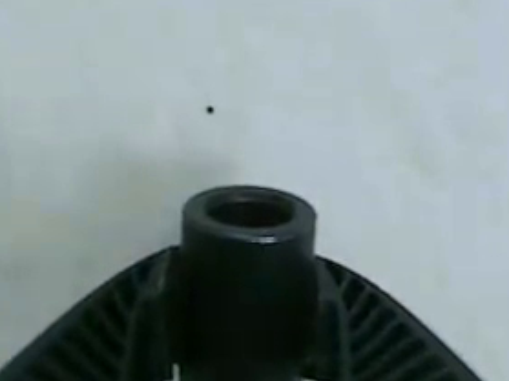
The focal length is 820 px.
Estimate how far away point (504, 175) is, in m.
0.135
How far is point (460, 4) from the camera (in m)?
0.131
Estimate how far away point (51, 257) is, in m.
0.134
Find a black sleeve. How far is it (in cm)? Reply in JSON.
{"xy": [241, 338], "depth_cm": 11.6}
